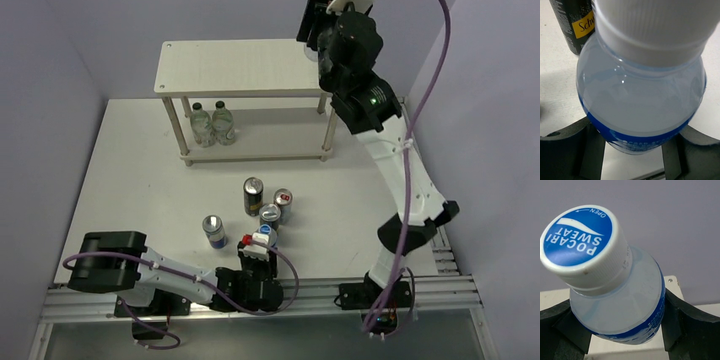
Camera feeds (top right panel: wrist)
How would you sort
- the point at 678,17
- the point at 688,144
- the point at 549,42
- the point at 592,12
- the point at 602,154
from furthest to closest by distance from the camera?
the point at 549,42 → the point at 592,12 → the point at 602,154 → the point at 688,144 → the point at 678,17

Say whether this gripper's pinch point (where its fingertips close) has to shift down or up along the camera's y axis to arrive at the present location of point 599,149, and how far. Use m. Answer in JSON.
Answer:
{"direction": "down", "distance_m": 0.024}

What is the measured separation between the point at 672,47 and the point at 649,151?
0.621 ft

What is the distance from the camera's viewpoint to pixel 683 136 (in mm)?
71

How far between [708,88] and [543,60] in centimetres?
28.1

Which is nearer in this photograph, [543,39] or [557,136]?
[557,136]

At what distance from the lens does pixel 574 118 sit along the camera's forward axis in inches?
8.38

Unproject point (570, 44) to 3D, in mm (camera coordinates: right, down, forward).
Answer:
(-88, -69, 225)

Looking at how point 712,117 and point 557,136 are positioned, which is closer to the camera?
point 557,136

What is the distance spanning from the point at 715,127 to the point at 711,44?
0.564ft

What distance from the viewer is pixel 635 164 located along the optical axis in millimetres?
193

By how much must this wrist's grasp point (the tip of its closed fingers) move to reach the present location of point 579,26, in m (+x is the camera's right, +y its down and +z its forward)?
(-0.070, -0.099, 0.041)

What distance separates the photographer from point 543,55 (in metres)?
0.252

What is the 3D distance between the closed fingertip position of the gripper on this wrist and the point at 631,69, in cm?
10.5

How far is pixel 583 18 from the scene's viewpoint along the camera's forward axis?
0.183 meters

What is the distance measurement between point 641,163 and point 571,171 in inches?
5.65

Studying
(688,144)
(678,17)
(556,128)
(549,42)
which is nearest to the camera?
(678,17)

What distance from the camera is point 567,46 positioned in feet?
0.860

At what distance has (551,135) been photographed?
0.077m

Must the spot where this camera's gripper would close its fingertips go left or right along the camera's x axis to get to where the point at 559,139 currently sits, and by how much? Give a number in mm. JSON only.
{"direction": "left", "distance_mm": 34}

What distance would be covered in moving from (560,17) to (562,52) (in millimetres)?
81

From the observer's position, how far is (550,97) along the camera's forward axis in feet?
0.732

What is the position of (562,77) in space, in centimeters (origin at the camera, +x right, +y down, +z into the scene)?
(-10.6, -2.0, 23.8)

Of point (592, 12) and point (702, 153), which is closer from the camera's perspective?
point (702, 153)

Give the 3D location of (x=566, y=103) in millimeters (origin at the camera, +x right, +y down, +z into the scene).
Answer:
(-93, 20, 221)

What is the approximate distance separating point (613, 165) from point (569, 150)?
0.486 ft

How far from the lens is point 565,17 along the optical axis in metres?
0.181
